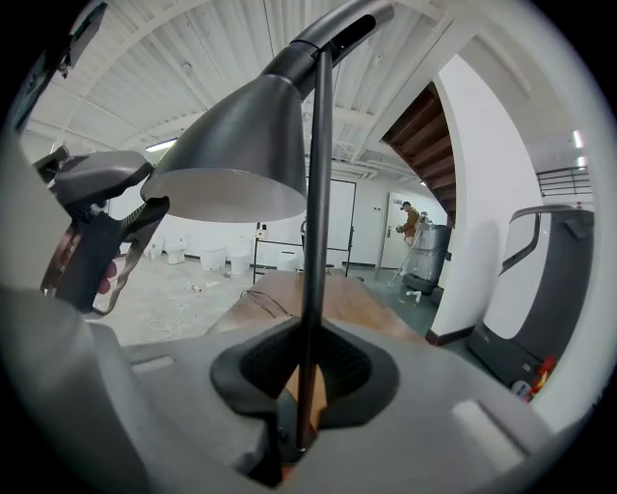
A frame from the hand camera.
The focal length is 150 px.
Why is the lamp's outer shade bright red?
It isn't red; it's dark grey or black.

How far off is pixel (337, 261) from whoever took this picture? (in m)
3.38m

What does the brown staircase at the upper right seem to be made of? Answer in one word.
Wood

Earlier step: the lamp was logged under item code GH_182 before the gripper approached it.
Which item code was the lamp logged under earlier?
The lamp was logged under item code GH_182.

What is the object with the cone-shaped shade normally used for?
It is a lamp, normally used to light up a desk or work area.

